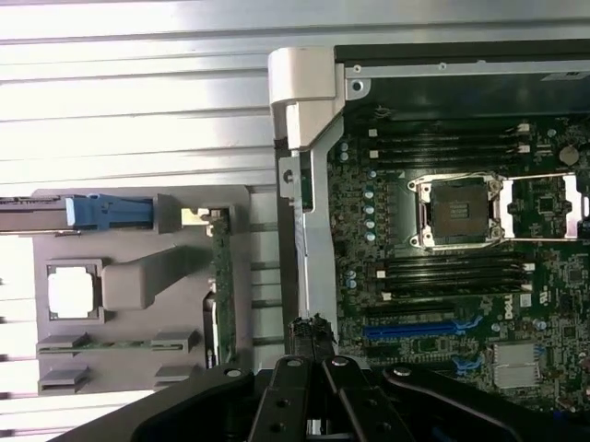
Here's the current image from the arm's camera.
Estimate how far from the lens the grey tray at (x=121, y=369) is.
36.9 centimetres

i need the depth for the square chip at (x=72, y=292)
34.9 centimetres

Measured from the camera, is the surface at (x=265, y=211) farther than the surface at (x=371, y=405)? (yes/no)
yes

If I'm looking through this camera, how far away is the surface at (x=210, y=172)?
37.1 centimetres

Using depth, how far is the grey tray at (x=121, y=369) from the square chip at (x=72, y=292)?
9.3 centimetres

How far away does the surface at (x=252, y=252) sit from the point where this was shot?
37.5 centimetres

